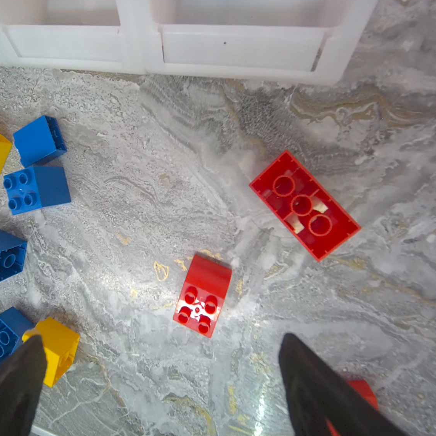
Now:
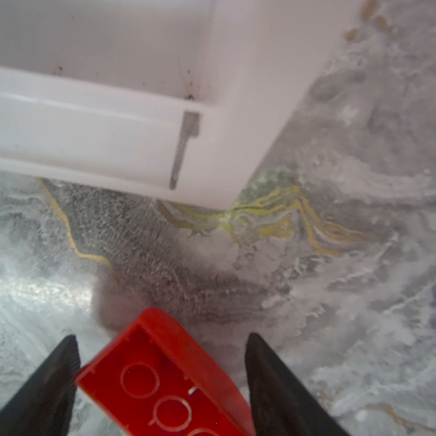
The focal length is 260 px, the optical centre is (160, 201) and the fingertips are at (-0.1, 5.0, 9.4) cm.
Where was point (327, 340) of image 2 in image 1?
[401, 184]
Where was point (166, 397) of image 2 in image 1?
[298, 195]
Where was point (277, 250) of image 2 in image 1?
[364, 127]
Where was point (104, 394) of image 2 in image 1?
[264, 193]
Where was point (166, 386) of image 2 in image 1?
[299, 190]
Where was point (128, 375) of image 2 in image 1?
[277, 183]
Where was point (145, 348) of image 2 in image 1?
[288, 167]
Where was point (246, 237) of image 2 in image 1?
[344, 121]
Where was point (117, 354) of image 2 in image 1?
[273, 169]
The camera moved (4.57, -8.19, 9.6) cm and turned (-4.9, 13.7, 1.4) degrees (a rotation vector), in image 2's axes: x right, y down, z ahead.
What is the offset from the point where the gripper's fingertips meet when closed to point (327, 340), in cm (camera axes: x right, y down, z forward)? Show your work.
Same point in image 1: (401, 184)
Lens distortion: small
Without the rotation = (401, 184) rotated by (4.9, -13.7, -1.4) degrees = (306, 162)
Shift in y = 162 - 340 = -178 px
Pixels from centre = 162 - 201 = -39 px
Depth = (focal length · move down - pixels from centre · move ahead) / shift = (260 · (-8.19) - (-39) · 9.6) / (-178) = (-2129.4 - (-374.4)) / (-178) = -1755 / (-178) = 9.9 cm
Right of the camera ≈ 6.4 cm
Down from the camera ≈ 4.9 cm
From the fingertips = (right, down, depth) - fingertips = (6.4, 4.9, 9.9) - (-0.1, 5.0, 9.4) = (6.5, -0.1, 0.5) cm
Would the fingertips close on that exact spot? no
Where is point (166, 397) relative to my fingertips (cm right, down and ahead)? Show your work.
Same point in image 1: (298, 195)
Lens distortion: small
Without the rotation = (298, 195) rotated by (4.9, -13.7, -1.4) degrees = (226, 172)
Shift in y = 172 - 397 = -225 px
Pixels from centre = 172 - 201 = -29 px
Depth = (focal length · move down - pixels from centre · move ahead) / shift = (260 · (-8.19) - (-29) · 9.6) / (-225) = (-2129.4 - (-278.4)) / (-225) = -1851 / (-225) = 8.2 cm
Right of the camera ≈ 0.2 cm
Down from the camera ≈ 5.8 cm
From the fingertips = (right, down, depth) - fingertips = (0.2, 5.8, 8.2) - (-0.1, 5.0, 9.4) = (0.3, 0.8, -1.2) cm
Would the fingertips close on that exact spot? yes
